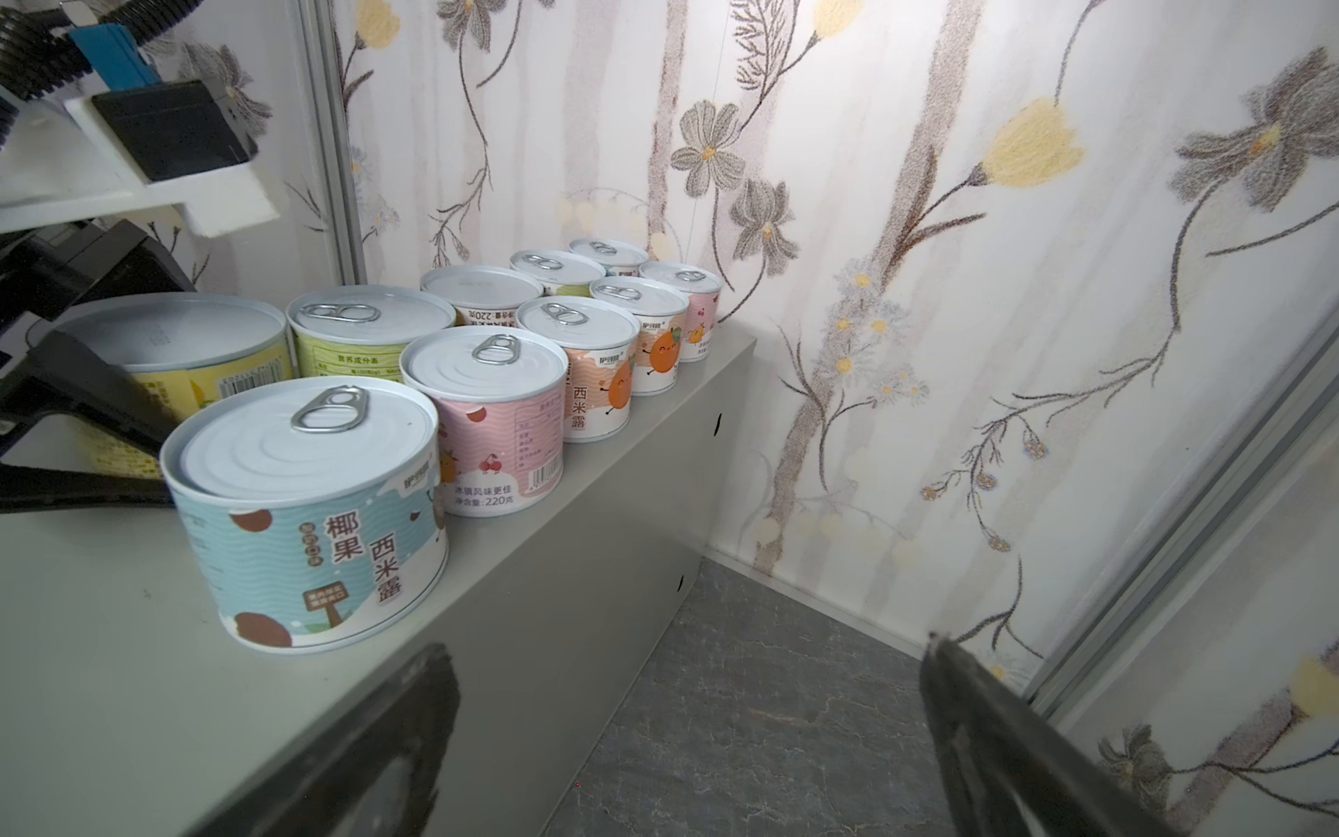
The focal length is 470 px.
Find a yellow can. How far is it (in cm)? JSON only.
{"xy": [202, 347], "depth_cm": 19.3}
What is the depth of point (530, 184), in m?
0.669
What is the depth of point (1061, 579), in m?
0.582
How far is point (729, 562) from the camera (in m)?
0.728
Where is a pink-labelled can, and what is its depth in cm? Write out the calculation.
Pixel: (490, 373)
Edges: (471, 325), (530, 505)
Apparent span = √((530 - 471)² + (505 - 325)²) = 189 px
Actual span ≈ 9.6 cm
Depth = focal length × actual span / apparent span = 470 × 9.6 / 189 = 23.9 cm
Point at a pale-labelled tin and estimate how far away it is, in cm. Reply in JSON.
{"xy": [304, 475], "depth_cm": 14.8}
